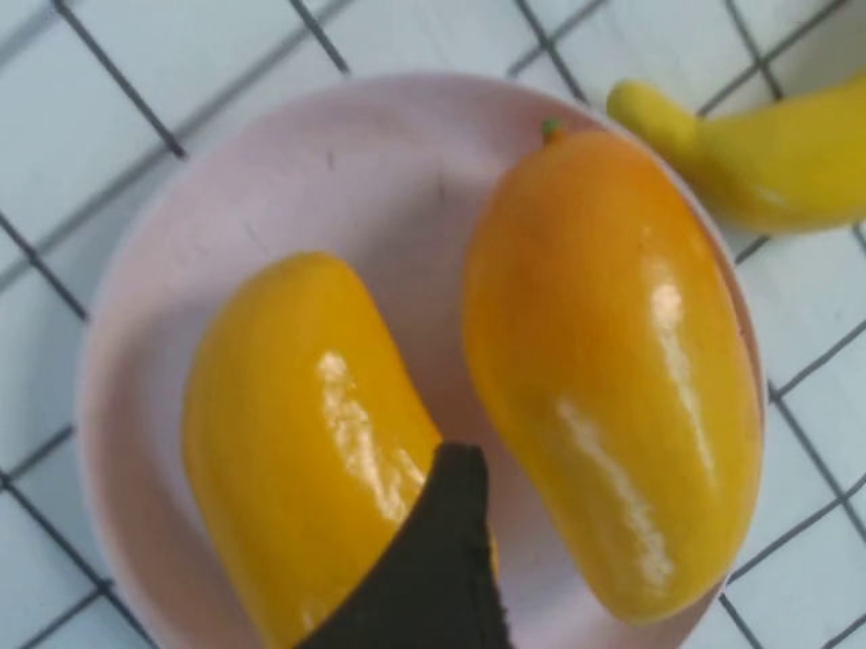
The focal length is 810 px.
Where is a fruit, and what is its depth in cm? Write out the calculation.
Pixel: (311, 438)
Opposite edges: (196, 497), (414, 391)
Size in the image = √((414 − 196)² + (497 − 391)²) = 242 px
True size ≈ 5.9 cm
Depth = focal length × true size ÷ size in the image = 810 × 5.9 ÷ 242 = 19.7 cm
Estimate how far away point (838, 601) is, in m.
0.268
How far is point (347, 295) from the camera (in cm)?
20.3
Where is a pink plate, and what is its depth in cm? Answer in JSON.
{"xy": [374, 172], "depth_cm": 23.3}
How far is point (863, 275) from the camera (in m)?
0.252
